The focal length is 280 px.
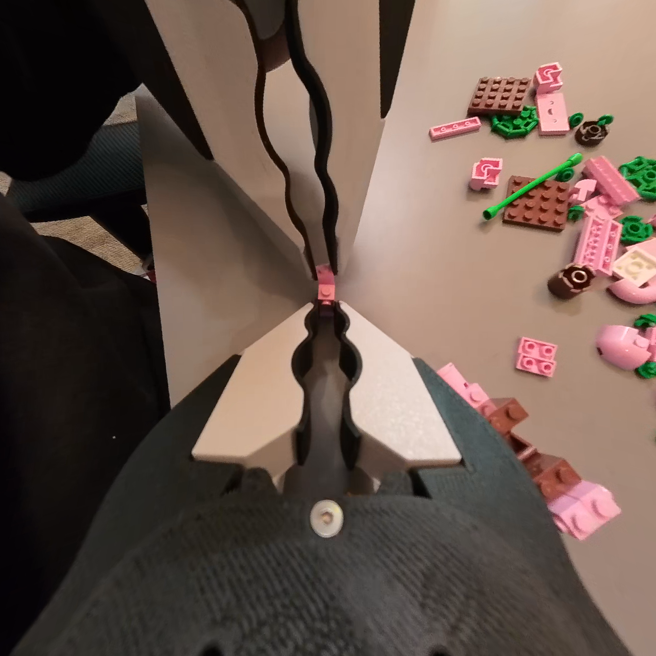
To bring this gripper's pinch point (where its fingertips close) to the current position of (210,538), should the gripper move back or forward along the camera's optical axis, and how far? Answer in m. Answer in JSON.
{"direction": "back", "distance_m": 0.105}

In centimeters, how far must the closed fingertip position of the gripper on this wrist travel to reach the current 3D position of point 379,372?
7.2

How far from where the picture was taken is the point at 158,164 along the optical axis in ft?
0.67

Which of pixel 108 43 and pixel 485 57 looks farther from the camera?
pixel 485 57

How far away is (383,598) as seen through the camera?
0.135 feet

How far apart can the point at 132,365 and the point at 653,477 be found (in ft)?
0.84

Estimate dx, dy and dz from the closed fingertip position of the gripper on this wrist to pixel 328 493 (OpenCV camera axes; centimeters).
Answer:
(0.0, 9.4, -2.0)

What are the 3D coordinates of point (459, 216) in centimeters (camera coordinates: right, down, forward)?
(8.0, -6.8, 16.8)

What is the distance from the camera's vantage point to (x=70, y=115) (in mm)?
191

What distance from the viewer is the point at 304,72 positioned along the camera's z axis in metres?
0.09

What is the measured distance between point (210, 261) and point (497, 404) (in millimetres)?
173

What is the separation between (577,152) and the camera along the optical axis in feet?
0.56

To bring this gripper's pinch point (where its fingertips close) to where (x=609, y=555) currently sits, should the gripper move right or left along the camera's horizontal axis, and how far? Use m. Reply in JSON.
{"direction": "right", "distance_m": 0.118}

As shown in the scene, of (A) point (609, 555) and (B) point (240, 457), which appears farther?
(A) point (609, 555)

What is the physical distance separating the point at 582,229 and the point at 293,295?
165 mm

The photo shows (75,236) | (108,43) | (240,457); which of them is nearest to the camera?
(240,457)

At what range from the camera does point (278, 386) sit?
8.3 centimetres

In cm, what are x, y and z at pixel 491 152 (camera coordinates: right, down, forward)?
(10.6, -11.4, 17.8)

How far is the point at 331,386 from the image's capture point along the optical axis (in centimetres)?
14.7

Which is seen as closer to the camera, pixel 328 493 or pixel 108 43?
pixel 328 493

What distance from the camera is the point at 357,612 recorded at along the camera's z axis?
4.0cm

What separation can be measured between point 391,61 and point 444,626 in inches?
5.42

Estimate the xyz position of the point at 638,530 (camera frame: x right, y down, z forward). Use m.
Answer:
(0.132, 0.086, 0.117)

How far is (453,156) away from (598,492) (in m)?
0.19

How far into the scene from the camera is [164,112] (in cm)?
21.8

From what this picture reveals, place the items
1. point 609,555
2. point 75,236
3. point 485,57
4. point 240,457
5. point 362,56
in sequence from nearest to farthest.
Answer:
point 240,457 < point 362,56 < point 609,555 < point 485,57 < point 75,236

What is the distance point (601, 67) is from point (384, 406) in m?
0.28
